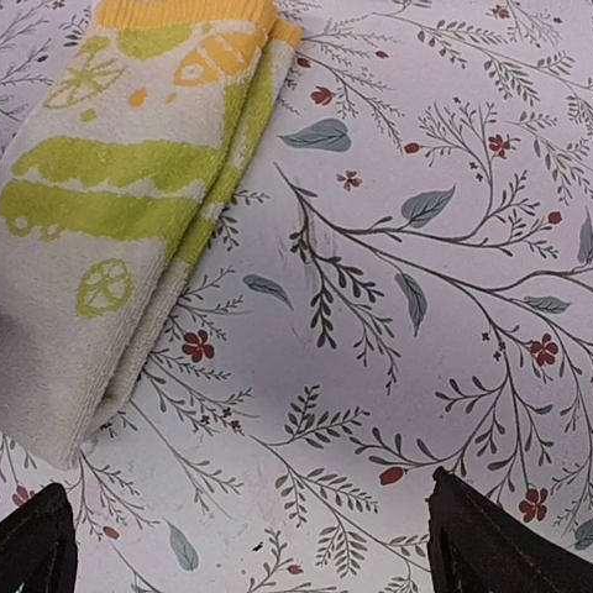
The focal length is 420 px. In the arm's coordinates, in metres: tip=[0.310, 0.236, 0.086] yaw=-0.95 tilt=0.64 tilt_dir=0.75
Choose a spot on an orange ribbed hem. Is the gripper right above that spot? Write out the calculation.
Orange ribbed hem: at (257, 15)
Going straight down, the gripper lands at: (270, 452)
Error right in the picture ≈ 0.005 m (measured in the arm's xy plane; from this camera angle, the point appears left of the landing spot)
Error up in the picture ≈ 0.197 m
Picture right, in the arm's axes = (cos(yaw), sin(yaw)) = (cos(-0.95), sin(-0.95)) = (0.582, -0.813)
Picture up, in the arm's axes = (-sin(yaw), cos(yaw)) = (0.813, 0.582)
Move = error right × picture right + error up × picture up = 0.005 × (0.582, -0.813) + 0.197 × (0.813, 0.582) = (0.163, 0.111) m
New position = tip + move = (0.310, 0.236) + (0.163, 0.111) = (0.473, 0.347) m
Distance to move = √(0.163² + 0.111²) = 0.197 m
Lined up (within 0.02 m)? 0.197 ≥ 0.02, so no
